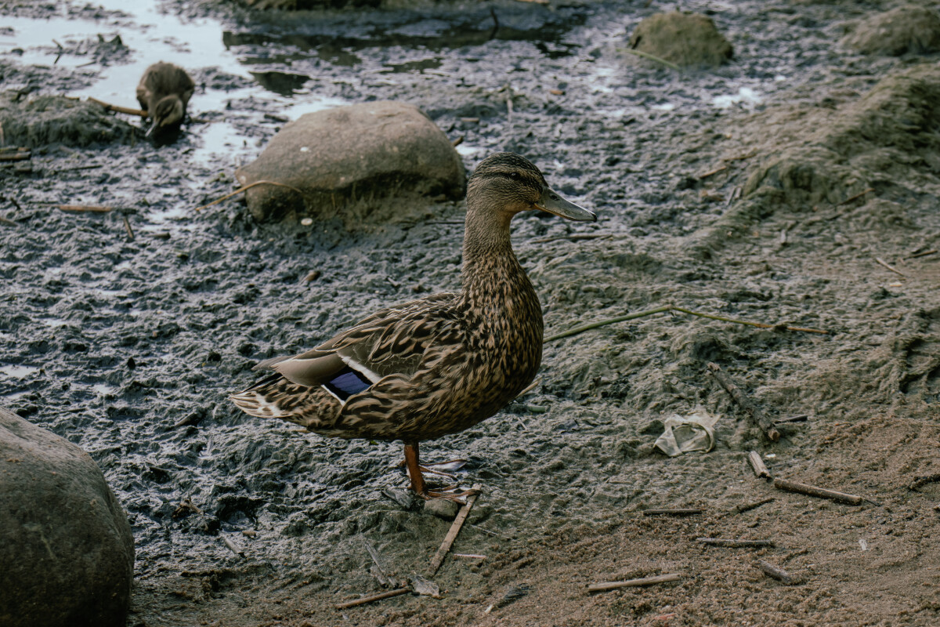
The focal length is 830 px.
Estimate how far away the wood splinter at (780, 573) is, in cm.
325.8
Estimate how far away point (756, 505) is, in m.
3.770
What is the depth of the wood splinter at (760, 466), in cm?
402.3
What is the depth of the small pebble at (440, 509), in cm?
399.0
